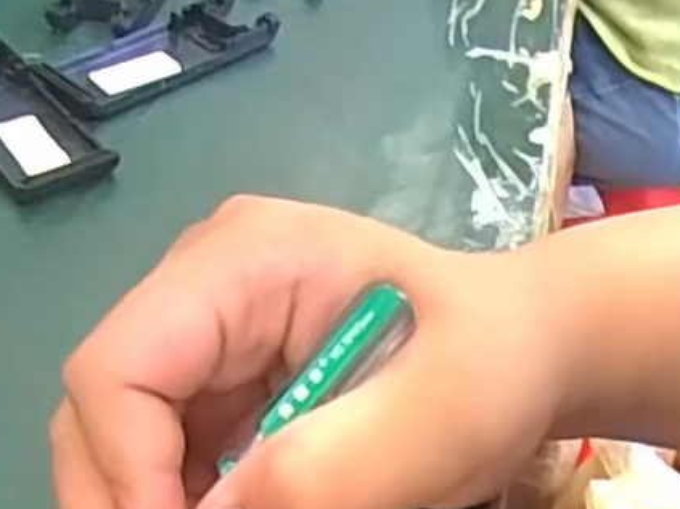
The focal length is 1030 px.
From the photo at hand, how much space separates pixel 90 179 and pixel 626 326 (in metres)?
0.198

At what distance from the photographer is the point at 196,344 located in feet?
0.695

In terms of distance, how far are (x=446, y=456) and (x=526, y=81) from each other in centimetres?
27.6

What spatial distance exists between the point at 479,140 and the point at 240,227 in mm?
206

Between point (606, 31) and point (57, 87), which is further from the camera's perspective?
point (606, 31)

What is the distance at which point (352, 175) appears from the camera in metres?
0.381

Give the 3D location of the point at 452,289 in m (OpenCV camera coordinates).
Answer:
(0.025, 0.008, 0.230)

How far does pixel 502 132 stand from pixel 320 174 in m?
0.080

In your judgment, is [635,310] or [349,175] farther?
[349,175]

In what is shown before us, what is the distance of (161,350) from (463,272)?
0.237 ft

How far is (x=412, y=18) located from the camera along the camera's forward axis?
49.1 cm

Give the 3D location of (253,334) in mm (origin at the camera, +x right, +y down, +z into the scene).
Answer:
(-18, 17, 218)

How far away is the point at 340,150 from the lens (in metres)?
0.395

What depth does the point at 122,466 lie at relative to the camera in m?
0.207

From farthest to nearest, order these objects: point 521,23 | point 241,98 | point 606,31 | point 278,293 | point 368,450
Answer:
1. point 606,31
2. point 521,23
3. point 241,98
4. point 278,293
5. point 368,450

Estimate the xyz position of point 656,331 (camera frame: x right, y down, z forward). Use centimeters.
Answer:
(8.2, 2.0, 26.9)

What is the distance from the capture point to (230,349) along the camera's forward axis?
21.9 centimetres

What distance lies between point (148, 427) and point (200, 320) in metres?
0.024

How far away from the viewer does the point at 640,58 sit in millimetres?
817

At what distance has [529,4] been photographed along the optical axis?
0.498 meters

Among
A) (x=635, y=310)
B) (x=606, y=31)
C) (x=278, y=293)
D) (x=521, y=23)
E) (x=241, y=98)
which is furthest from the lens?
(x=606, y=31)

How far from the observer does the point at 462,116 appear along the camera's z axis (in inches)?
16.43
